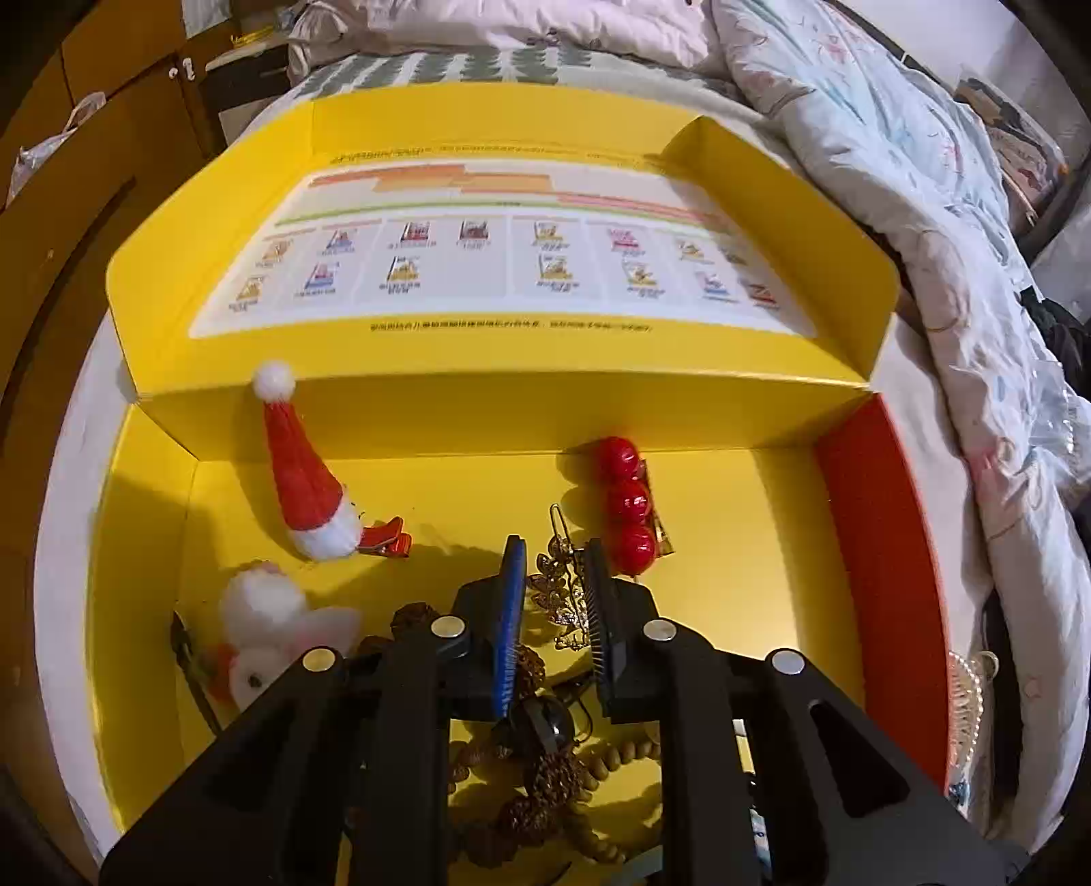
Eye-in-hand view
If the photo were rotated 180 degrees, would the white rabbit clip at pixel 266,628 be to the right or left of the red-bead clip at pixel 628,505?
A) right
B) left
Answer: A)
Seen from the camera, in which direction would pushing the Santa-hat clip at pixel 311,478 sideways first bring it nearer to the red-bead clip at pixel 628,505: right or left?
A) right
B) left
Answer: A)
In a mirror-image copy of this picture, where would the box lid be relative to the white rabbit clip at pixel 266,628: left or right?
A) left
B) right
Answer: A)
To shrink the gap between the box lid and the Santa-hat clip at pixel 311,478, which way in the picture should the box lid be slid, left or right?
A) right
B) left
Answer: B)
